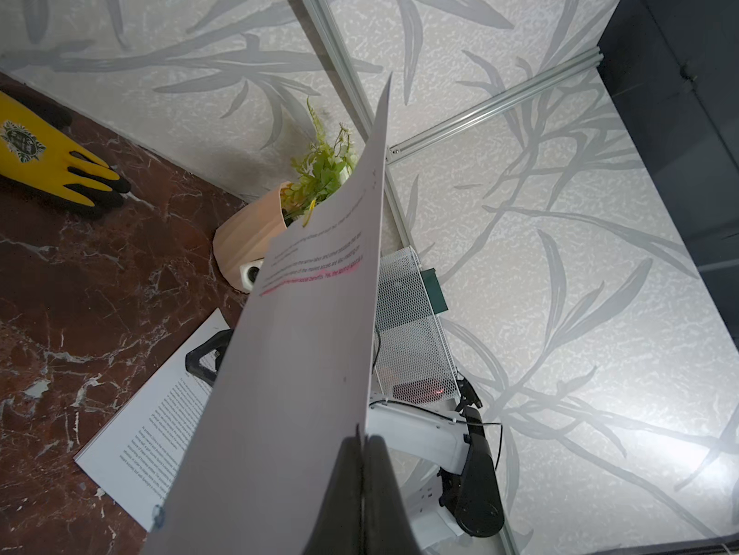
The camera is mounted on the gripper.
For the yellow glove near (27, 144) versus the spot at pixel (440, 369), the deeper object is the spot at pixel (440, 369).
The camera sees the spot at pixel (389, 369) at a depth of 28.9 in.
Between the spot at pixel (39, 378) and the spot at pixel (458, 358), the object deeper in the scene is the spot at pixel (458, 358).
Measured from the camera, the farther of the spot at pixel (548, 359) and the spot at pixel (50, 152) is the spot at pixel (548, 359).
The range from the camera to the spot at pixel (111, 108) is 19.5 in.
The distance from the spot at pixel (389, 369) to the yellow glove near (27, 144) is 26.8 in.
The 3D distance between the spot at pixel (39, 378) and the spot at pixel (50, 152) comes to 10.0 in.
